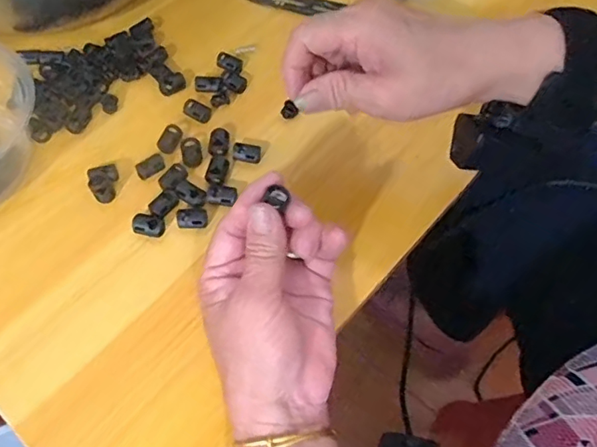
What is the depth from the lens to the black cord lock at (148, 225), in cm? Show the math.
Edges: (131, 225), (165, 225)
True size parallel to the image plane ≈ 2.2 cm
Apparent size = 165 − 131 = 34 px
Focal length ≈ 530 px
Depth = focal length × true size / apparent size = 530 × 2.2 / 34 = 34.3 cm
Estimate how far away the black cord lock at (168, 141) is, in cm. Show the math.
Edges: (178, 126), (162, 153)
True size parallel to the image plane ≈ 2.3 cm
Apparent size = √((178 − 162)² + (153 − 126)²) = 31 px
Depth = focal length × true size / apparent size = 530 × 2.3 / 31 = 39.3 cm
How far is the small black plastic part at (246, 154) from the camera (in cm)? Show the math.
Edges: (232, 153), (262, 153)
True size parallel to the image plane ≈ 2.1 cm
Apparent size = 262 − 232 = 30 px
Depth = focal length × true size / apparent size = 530 × 2.1 / 30 = 37.1 cm
